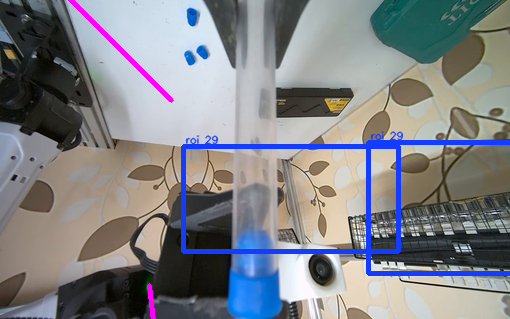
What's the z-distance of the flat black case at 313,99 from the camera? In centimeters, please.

48.0 centimetres

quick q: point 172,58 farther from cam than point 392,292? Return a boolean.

false

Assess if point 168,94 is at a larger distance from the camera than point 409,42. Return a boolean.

true

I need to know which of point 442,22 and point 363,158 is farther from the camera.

point 363,158

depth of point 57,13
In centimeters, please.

27.5 centimetres

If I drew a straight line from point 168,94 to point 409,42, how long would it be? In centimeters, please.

51.4 centimetres

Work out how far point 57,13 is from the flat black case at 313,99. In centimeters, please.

51.1 centimetres

